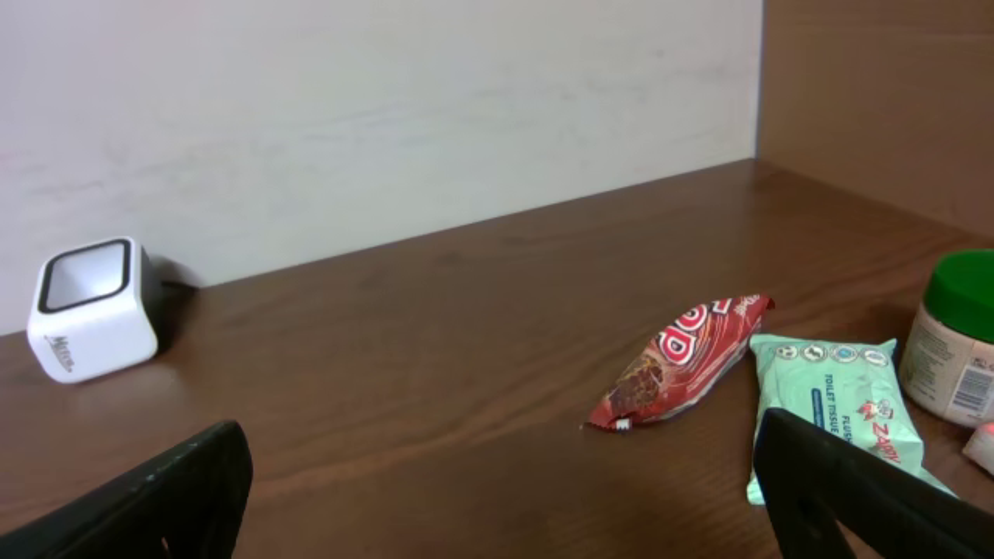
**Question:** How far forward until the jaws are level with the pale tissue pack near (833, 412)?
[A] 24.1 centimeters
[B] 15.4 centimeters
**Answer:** B

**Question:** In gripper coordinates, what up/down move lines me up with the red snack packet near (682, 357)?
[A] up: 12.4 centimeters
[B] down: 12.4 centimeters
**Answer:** B

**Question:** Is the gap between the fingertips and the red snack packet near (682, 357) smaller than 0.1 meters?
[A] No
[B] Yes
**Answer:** A

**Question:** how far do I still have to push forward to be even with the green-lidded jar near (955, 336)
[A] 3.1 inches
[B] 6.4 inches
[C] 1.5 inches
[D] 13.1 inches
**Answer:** B

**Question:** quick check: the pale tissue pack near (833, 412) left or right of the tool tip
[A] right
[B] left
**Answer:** A

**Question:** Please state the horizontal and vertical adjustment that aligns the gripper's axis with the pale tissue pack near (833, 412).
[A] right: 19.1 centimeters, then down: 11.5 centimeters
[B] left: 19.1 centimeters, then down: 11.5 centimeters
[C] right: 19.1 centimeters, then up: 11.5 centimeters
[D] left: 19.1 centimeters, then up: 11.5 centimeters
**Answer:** A

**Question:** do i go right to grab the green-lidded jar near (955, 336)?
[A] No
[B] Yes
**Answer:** B

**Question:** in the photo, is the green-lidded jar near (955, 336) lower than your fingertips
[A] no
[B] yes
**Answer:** A

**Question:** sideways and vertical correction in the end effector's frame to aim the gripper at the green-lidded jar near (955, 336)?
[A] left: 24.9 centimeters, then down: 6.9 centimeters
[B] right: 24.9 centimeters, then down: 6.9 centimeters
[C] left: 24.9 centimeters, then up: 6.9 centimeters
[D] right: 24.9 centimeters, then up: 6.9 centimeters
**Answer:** B

